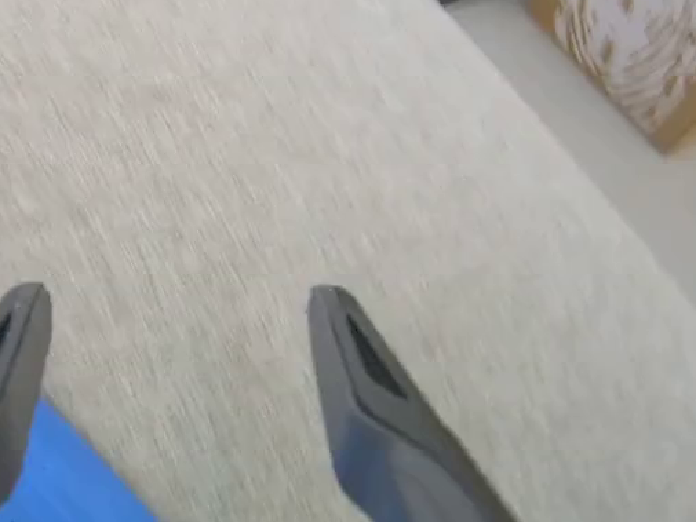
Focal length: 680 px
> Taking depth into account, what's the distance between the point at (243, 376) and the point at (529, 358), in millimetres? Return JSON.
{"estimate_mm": 88}
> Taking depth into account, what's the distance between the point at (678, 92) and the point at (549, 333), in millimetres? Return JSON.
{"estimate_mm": 609}
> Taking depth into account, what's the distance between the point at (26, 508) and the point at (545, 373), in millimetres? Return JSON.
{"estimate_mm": 153}
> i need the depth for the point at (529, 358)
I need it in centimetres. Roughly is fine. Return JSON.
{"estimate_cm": 22}
